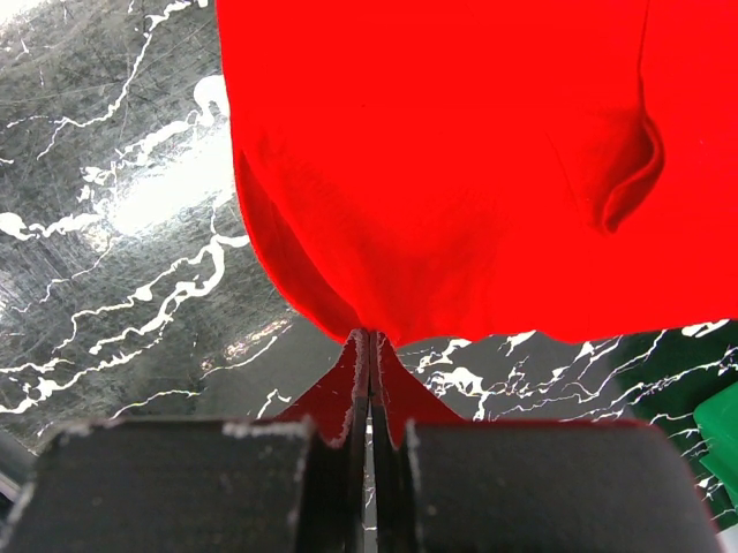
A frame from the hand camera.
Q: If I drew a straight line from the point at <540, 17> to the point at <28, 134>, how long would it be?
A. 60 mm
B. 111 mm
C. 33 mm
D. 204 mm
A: D
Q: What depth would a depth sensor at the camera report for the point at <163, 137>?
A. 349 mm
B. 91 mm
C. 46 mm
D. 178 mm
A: D
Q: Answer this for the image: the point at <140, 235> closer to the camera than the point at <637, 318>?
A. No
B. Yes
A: B
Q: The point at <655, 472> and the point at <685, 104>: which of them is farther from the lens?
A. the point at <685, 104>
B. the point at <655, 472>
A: A
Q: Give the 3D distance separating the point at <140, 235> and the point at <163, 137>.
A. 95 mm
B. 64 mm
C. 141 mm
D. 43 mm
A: D
